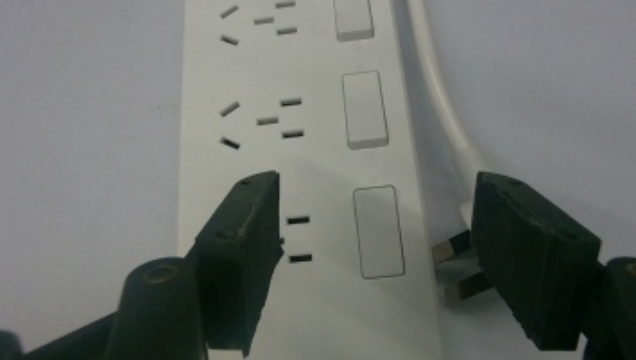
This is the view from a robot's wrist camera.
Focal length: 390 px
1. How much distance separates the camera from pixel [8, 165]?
Approx. 18.8 cm.
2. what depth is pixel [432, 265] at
Approx. 12.2 cm.
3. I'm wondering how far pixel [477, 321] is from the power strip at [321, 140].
Approx. 8.6 cm.
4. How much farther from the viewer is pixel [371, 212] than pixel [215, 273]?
Approx. 5.8 cm.
